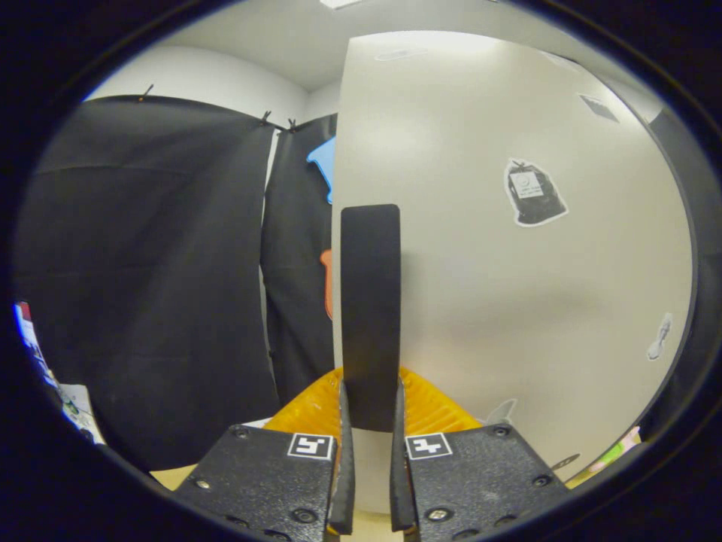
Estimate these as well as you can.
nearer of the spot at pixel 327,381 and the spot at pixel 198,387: the spot at pixel 327,381
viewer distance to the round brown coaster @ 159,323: round brown coaster not visible
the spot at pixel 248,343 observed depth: 0.819 metres
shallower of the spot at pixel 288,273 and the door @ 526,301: the door @ 526,301
